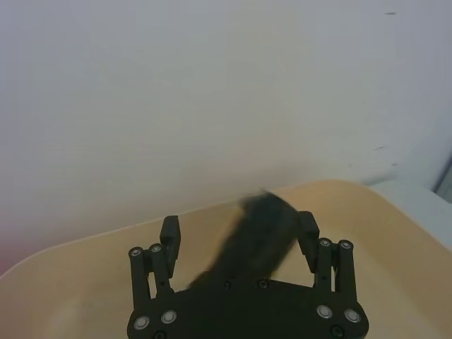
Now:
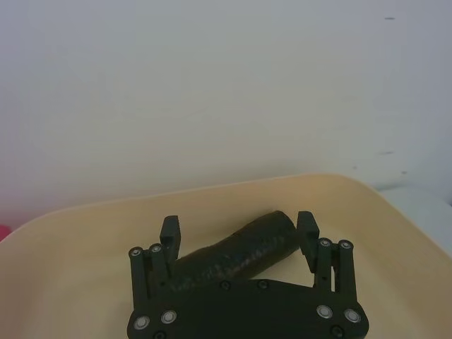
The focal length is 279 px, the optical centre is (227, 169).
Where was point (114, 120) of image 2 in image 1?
[100, 143]
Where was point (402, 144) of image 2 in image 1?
[397, 140]
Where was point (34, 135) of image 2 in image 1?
[0, 168]
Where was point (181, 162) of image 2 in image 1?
[179, 180]
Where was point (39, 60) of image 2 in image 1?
[0, 79]
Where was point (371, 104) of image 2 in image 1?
[372, 105]
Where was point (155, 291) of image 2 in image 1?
on the gripper
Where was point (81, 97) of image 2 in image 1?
[58, 120]
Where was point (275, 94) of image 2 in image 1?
[279, 101]
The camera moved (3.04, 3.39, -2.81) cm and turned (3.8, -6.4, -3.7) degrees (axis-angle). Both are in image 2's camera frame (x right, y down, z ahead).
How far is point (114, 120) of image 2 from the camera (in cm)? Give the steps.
Same point in image 1: (100, 143)
Lens distortion: small
Corrected for the turn = (100, 143) rotated by (-3.8, 6.4, 3.7) degrees = (138, 156)
Shift in y = 156 - 120 = 36 px
Pixels from centre = 156 - 169 = -13 px
Depth = (focal length * move down - pixels from centre * move ahead) / shift = (279 * 3.39 - (-13) * (-2.81)) / 36 = (945.81 - 36.53) / 36 = 909.28 / 36 = 25.3 cm
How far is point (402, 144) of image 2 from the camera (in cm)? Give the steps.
Same point in image 1: (397, 140)
Lens distortion: small
Corrected for the turn = (397, 140) rotated by (-3.8, 6.4, 3.7) degrees = (443, 170)
Shift in x = 443 - 402 = 41 px
Pixels from centre = 443 - 227 = 216 px
Depth = (focal length * move right - pixels from centre * move ahead) / shift = (279 * 3.04 - 216 * (-2.81)) / 41 = (848.16 - (-606.96)) / 41 = 1455.12 / 41 = 35.5 cm
